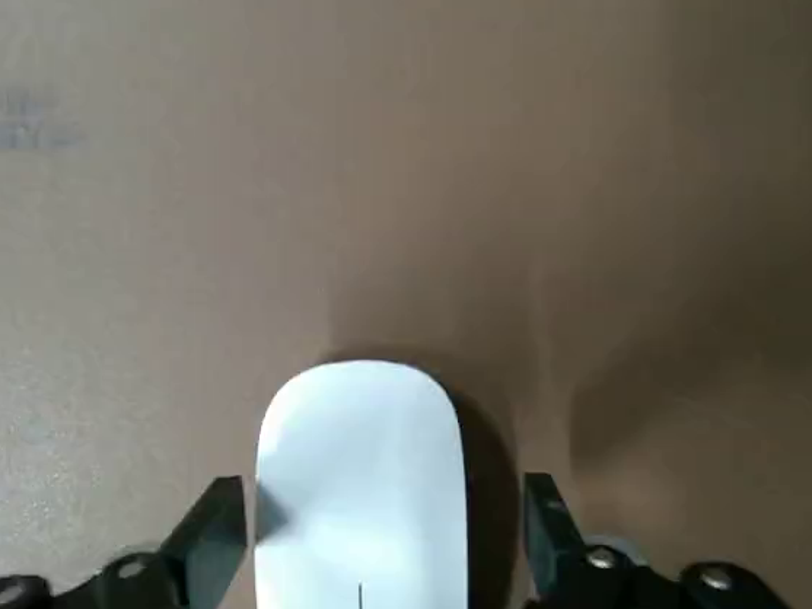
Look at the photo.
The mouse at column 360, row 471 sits 12 millimeters from the gripper's fingertips.
